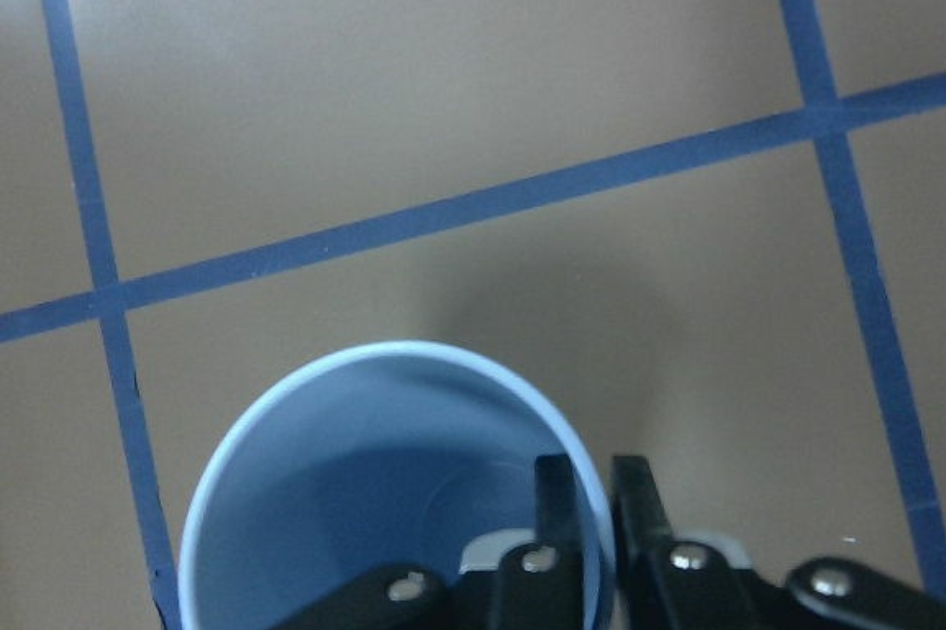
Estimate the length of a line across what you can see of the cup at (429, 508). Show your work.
Real size ~ 8.3 cm
Edge pixels: (191, 501), (609, 515)
Size in pixels = sqrt((609 - 191)**2 + (515 - 501)**2) = 418 px
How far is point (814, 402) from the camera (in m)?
0.227
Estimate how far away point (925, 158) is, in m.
0.224
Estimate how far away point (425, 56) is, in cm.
24.5
